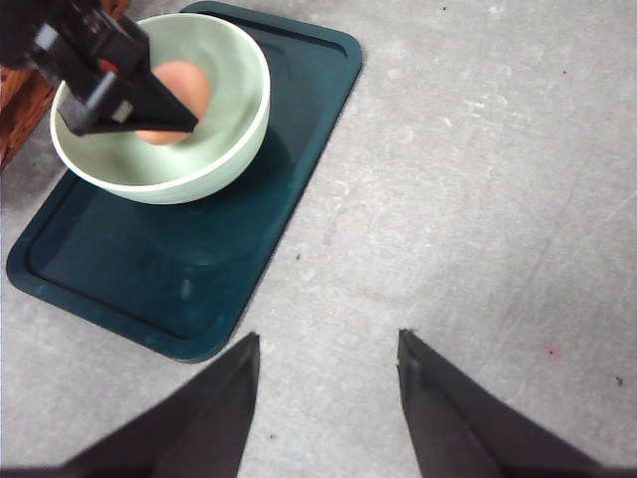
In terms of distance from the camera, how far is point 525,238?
28.6cm

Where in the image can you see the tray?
(290, 179)

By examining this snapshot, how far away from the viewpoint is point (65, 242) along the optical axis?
1.002 ft

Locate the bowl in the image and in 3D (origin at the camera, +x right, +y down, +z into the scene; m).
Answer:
[224,160], at (-0.058, -0.043, 0.253)

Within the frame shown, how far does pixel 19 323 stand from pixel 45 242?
55mm

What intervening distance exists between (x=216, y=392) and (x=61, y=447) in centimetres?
23.0

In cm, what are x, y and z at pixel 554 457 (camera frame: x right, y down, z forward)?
(3.4, 3.3, 6.8)

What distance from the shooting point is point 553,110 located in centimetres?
32.3

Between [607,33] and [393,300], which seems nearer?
[393,300]

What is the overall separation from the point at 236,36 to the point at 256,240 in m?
0.130

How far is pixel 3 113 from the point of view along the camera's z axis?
1.033 feet

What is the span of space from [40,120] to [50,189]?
0.219 ft

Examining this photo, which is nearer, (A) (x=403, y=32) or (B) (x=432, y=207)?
(B) (x=432, y=207)

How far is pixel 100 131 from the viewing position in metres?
0.240

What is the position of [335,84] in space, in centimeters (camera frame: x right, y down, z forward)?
(0.7, -11.6, 34.0)

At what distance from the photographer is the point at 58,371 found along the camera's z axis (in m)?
0.275

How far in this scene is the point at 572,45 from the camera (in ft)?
1.130

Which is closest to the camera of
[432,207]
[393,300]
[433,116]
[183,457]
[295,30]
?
[183,457]

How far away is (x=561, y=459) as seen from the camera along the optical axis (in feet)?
0.222
